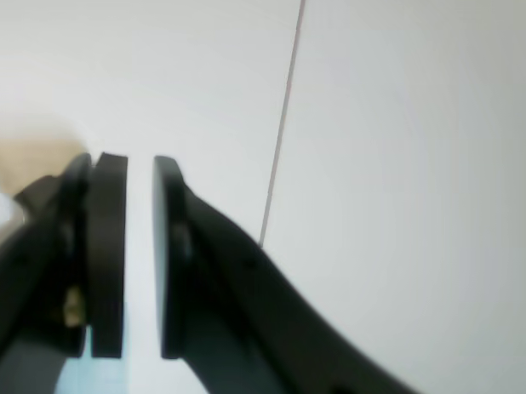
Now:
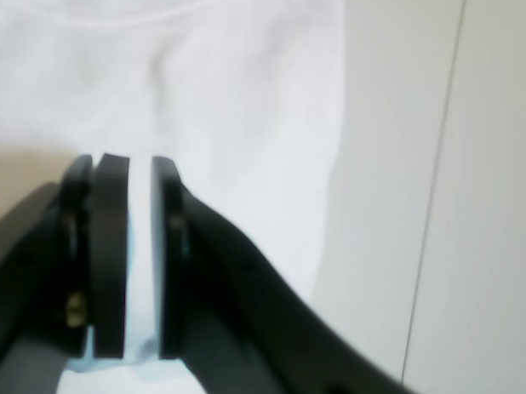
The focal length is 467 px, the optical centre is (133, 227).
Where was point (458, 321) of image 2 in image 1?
hidden
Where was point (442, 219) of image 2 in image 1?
[316, 200]
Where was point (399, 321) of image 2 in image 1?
hidden
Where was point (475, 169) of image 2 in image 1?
[380, 107]
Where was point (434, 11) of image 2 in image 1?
out of view
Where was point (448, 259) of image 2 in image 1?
[326, 265]
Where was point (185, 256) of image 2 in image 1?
on the gripper
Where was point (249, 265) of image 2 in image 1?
on the gripper
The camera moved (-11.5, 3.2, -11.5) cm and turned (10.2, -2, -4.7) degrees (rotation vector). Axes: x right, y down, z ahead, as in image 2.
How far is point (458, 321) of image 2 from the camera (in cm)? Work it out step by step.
Same point in image 1: hidden, so can't triangulate
Depth ≈ 27.9 cm
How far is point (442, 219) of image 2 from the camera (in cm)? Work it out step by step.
Same point in image 1: (316, 200)
Lens distortion: small
Corrected for the turn = (316, 200) rotated by (-10.2, 2, 4.7) degrees = (335, 300)
Disparity in x = 335 - 442 = -107 px
Pixels from centre = 335 - 133 = 202 px
Depth = (focal length × move right - pixels from centre × move ahead) / disparity = (467 × (-11.5) - 202 × (-11.5)) / (-107) = (-5370.5 - (-2323)) / (-107) = -3047.5 / (-107) = 28.5 cm
